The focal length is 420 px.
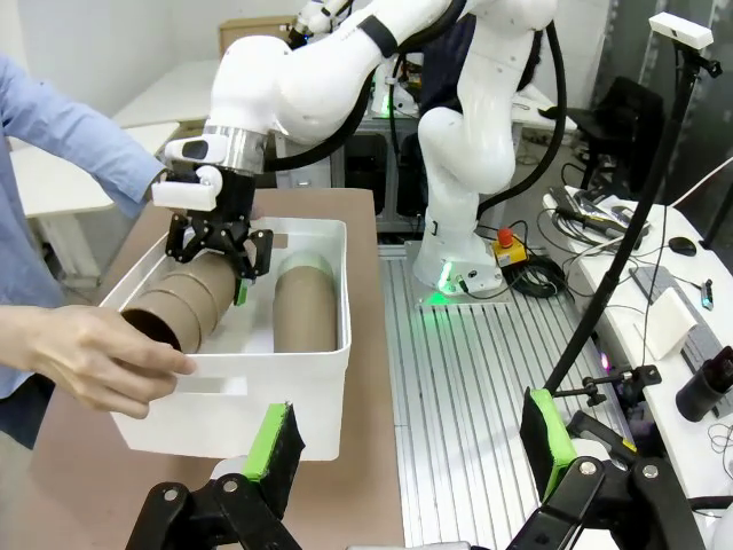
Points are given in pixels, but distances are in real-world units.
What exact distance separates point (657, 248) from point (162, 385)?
1.27 meters

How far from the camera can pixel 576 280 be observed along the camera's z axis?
3.249ft

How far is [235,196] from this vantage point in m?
0.47

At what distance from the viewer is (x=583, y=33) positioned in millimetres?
3246

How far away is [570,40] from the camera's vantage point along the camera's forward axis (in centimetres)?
330.3

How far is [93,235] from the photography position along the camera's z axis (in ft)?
6.23

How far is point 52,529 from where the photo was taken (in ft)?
1.30

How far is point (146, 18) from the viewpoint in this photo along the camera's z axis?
7.048 ft

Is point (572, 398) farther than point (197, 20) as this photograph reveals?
No

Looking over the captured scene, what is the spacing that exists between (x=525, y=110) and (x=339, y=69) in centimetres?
193.3

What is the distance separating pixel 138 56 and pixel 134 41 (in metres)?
0.12

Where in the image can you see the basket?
[265,397]

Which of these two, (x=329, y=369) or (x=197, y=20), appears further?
(x=197, y=20)

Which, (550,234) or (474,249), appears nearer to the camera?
(474,249)

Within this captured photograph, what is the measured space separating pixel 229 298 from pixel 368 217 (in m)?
0.55

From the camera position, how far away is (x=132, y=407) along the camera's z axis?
27.0 cm

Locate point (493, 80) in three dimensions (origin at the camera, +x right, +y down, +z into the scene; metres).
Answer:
(0.213, -0.343, 0.627)

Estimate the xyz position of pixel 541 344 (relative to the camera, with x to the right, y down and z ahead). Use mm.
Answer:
(396, 139, 889)
